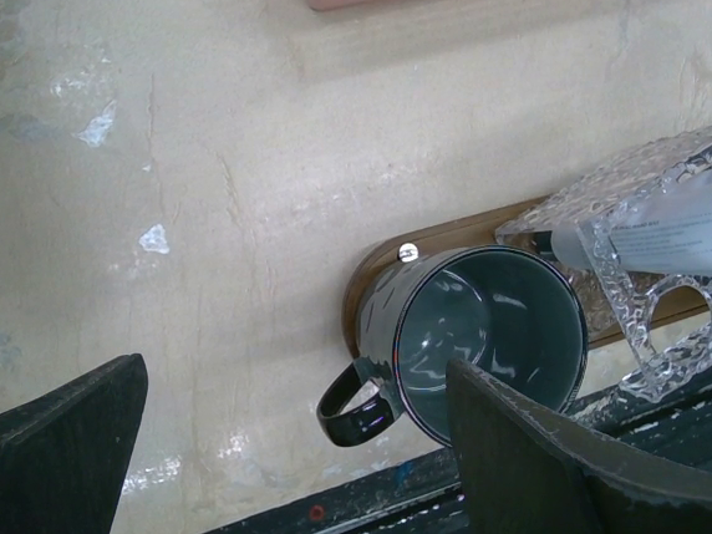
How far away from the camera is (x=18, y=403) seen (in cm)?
29.1

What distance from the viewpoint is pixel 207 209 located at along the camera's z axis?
12.33 inches

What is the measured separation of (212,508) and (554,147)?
0.318 metres

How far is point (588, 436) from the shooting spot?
9.2 centimetres

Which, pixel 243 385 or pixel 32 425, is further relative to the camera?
pixel 243 385

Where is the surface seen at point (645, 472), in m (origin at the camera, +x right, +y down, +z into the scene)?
(0.039, 0.028, 0.074)

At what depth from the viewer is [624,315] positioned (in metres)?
0.253

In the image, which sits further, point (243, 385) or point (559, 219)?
point (243, 385)

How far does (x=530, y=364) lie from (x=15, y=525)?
23.4 cm

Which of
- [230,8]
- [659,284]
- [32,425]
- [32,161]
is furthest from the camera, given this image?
[230,8]

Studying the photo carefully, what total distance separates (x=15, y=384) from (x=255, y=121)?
206 millimetres

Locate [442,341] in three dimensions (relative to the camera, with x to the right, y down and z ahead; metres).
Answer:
(0.049, 0.043, 0.313)

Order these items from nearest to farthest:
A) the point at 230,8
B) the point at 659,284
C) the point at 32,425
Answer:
the point at 32,425, the point at 659,284, the point at 230,8

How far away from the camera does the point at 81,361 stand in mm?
299

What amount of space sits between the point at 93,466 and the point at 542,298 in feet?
0.668

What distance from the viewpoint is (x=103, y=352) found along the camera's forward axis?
0.302m

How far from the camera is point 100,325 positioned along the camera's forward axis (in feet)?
0.987

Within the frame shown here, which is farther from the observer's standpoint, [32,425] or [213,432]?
[213,432]

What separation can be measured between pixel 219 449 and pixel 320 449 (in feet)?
0.205

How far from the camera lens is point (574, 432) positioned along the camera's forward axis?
0.093 m

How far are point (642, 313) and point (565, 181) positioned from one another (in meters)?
0.135

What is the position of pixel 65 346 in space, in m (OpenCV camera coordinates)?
(-0.168, 0.046, 0.296)

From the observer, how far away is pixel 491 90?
1.155 feet
